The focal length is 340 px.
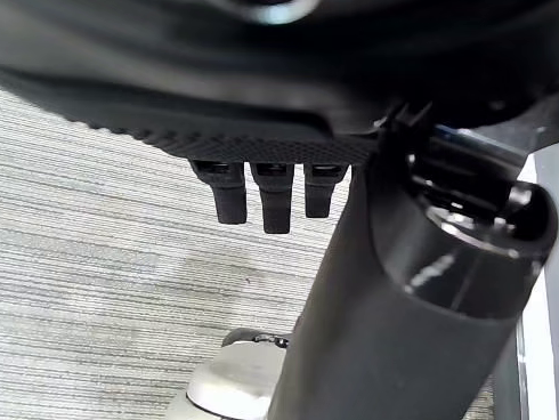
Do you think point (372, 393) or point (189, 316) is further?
point (189, 316)

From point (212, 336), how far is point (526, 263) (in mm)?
597

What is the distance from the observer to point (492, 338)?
6.3 cm

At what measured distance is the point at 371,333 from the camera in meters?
0.07

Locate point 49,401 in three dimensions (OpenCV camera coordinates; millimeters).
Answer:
(-332, 280, 562)

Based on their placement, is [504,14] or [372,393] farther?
[372,393]

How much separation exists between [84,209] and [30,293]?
5.71 inches

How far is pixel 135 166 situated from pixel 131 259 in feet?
0.52

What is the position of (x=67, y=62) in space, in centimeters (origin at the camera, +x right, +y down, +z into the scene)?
(-3.3, -2.4, 6.0)

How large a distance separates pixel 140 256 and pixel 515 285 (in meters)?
0.62

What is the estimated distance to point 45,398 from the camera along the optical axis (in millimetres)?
563

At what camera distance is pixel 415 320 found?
65mm

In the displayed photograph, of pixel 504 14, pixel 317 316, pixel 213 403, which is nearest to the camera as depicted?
pixel 504 14

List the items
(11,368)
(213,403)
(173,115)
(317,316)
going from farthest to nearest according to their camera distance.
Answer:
(11,368) → (213,403) → (317,316) → (173,115)

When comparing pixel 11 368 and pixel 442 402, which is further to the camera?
pixel 11 368

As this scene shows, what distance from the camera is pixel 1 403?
55.7 centimetres

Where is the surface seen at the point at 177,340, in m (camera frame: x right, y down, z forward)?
(-0.161, 0.211, 0.592)

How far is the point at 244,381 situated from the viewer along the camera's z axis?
9.59 inches

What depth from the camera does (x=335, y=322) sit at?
0.265 ft

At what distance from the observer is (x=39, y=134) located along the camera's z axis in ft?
2.07

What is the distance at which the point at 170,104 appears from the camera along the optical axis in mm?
65

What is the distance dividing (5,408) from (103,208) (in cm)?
31.3

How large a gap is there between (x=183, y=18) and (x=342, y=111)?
29 millimetres
